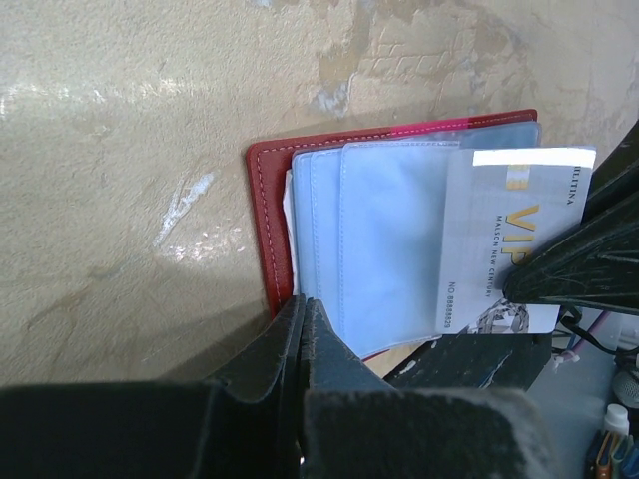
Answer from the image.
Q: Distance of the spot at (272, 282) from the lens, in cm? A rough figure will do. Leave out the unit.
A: 14
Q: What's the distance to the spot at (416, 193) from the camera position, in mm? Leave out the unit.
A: 154
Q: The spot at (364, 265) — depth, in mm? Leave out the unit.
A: 156
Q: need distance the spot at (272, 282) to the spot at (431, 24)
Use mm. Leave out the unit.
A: 146
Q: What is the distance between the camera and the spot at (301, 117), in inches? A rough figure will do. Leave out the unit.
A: 6
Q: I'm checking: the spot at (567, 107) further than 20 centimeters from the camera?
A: yes
